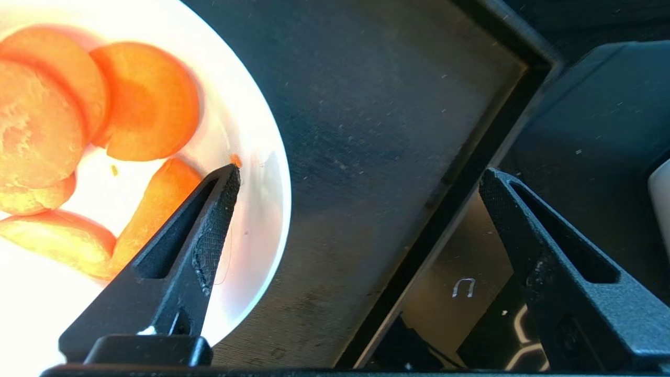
Measured from the camera, the closer of the spot at pixel column 336, row 46 and the spot at pixel column 454, row 198 is the spot at pixel column 336, row 46.
Along the depth axis, the spot at pixel column 367, row 273 lies beyond the spot at pixel column 95, row 175 by 4.5 centimetres.
As far as I can tell, the spot at pixel column 505, row 81 is 15.1 centimetres from the camera.
The spot at pixel column 436, row 298 has a depth from the camera of 18.8 centimetres.
The spot at pixel column 301, row 30 sits 12.6 centimetres from the camera.
